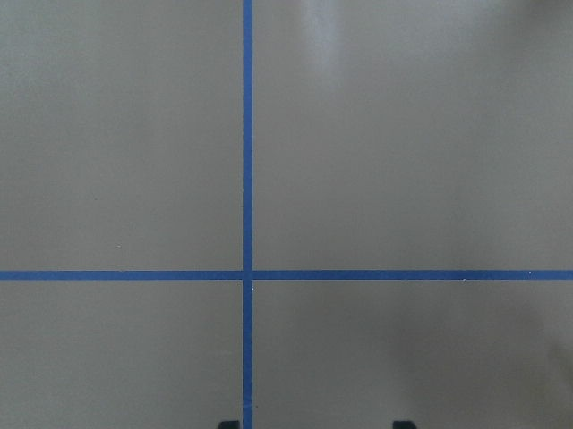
- point x=234, y=331 distance from lens: 0.442 meters
- point x=6, y=414 z-depth: 0.443 meters
- distance camera to point x=45, y=195: 0.450 meters
- point x=413, y=84 depth: 0.448 meters
